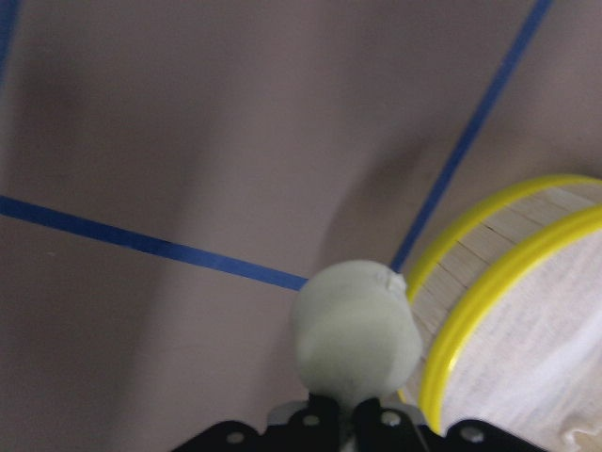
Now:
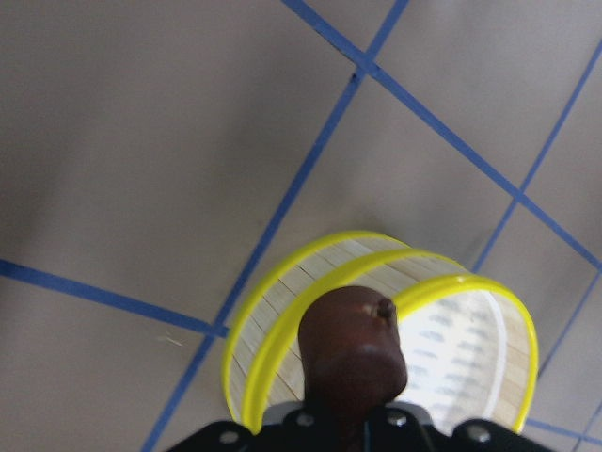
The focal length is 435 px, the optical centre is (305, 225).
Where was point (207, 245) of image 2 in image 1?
[367, 205]
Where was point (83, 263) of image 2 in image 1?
[232, 235]
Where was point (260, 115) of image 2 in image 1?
[430, 28]
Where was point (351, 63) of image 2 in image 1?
out of view
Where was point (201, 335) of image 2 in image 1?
hidden
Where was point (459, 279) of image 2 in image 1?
out of view
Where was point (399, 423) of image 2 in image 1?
on the gripper
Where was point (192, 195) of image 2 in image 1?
[348, 145]
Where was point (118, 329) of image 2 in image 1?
[274, 305]
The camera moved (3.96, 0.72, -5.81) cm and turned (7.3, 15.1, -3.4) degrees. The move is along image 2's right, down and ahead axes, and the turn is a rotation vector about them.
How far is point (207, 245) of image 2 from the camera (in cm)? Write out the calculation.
In image 1: (367, 205)
Lens distortion: small
Corrected for the turn = (367, 205) rotated by (-7.3, -15.1, 3.4) degrees = (251, 261)
Shift in x = 251 - 207 = 44 px
Pixels from centre = 251 - 305 = -54 px
Depth = (focal length · move right - pixels from centre · move ahead) / shift = (435 · 3.96 - (-54) · (-5.81)) / 44 = (1722.6 - 313.74) / 44 = 1408.86 / 44 = 32.0 cm
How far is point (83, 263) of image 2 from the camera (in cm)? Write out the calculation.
In image 1: (232, 235)
Lens distortion: small
Corrected for the turn = (232, 235) rotated by (-7.3, -15.1, 3.4) degrees = (102, 286)
Shift in y = 286 - 263 = 23 px
Pixels from centre = 286 - 225 = 61 px
Depth = (focal length · move down - pixels from centre · move ahead) / shift = (435 · 0.72 - 61 · (-5.81)) / 23 = (313.2 - (-354.41)) / 23 = 667.61 / 23 = 29.0 cm
